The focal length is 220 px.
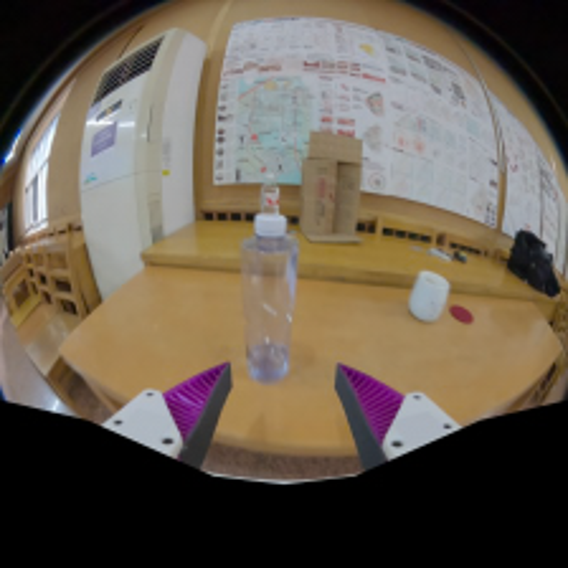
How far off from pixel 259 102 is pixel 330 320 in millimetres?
998

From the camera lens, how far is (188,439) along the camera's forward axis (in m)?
0.067

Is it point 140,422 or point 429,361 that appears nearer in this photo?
point 140,422

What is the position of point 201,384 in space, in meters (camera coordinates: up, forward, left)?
(-0.061, 0.117, 0.050)

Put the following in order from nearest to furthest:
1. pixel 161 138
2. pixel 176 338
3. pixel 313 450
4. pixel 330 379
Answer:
1. pixel 313 450
2. pixel 330 379
3. pixel 176 338
4. pixel 161 138

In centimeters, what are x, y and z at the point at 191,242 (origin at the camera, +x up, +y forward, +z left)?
(14.4, 72.4, 32.7)

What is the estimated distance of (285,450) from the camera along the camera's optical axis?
217 millimetres

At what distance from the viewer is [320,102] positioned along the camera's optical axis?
74.4 centimetres

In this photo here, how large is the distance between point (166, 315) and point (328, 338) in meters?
0.341

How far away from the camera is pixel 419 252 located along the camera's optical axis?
78.3 cm

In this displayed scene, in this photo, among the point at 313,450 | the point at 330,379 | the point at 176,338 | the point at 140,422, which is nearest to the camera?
the point at 140,422

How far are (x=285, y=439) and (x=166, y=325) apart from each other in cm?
31.8

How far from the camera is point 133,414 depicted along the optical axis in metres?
0.069

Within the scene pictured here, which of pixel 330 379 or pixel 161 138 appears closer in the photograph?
pixel 330 379

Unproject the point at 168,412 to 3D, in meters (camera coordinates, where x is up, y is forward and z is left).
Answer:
(-0.060, 0.080, 0.054)

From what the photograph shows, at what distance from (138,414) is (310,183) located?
0.815 meters

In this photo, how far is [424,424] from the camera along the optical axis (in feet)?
0.215

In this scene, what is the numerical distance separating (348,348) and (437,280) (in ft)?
0.981

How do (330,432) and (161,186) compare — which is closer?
(330,432)

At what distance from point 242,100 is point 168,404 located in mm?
1161

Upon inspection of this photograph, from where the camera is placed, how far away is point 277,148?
87.5 cm

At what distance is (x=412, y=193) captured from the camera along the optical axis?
879mm

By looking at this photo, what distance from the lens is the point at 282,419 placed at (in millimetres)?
250
